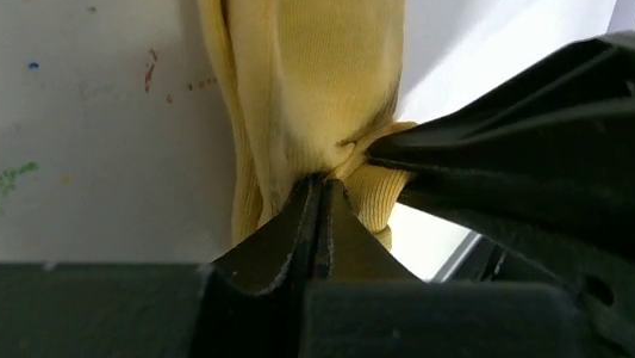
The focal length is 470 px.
I need to know whether the socks at column 311, row 22 is less than 100 mm from the hand's fingertips.
A) No
B) Yes
=> B)
